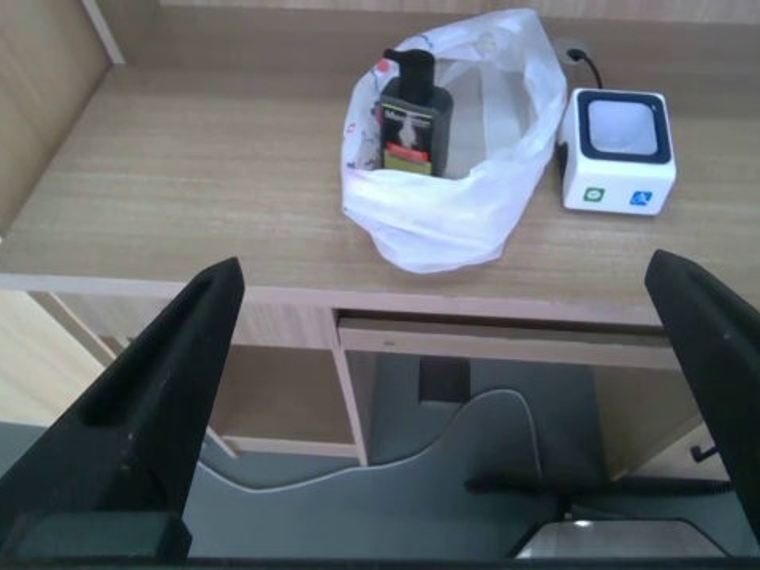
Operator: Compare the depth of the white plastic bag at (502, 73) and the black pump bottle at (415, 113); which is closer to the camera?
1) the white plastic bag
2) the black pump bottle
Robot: 2
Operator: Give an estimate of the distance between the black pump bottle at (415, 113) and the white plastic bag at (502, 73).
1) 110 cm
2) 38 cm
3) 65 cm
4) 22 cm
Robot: 4
